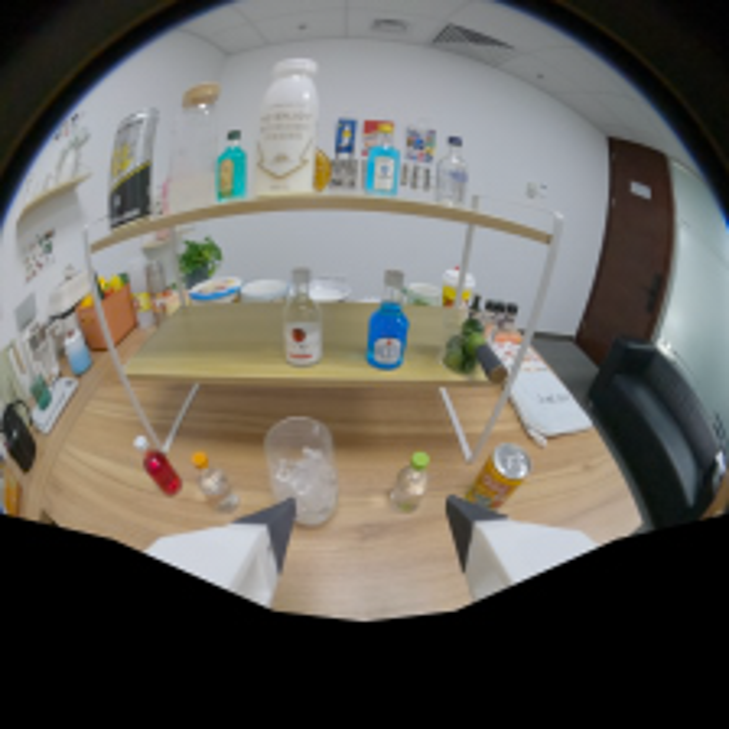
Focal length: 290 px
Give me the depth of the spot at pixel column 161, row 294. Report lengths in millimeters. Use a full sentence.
Along the camera's viewing axis, the spot at pixel column 161, row 294 is 610 millimeters out.
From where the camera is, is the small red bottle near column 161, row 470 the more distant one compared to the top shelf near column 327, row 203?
yes
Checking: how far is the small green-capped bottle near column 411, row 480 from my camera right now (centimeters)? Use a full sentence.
The small green-capped bottle near column 411, row 480 is at a depth of 27.6 centimeters.
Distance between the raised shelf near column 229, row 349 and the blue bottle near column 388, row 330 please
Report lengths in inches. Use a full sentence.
The raised shelf near column 229, row 349 and the blue bottle near column 388, row 330 sit about 7.4 inches from each other.
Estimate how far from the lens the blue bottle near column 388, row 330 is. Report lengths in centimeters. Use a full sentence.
The depth of the blue bottle near column 388, row 330 is 27.0 centimeters.
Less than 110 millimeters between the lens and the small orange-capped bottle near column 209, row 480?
no
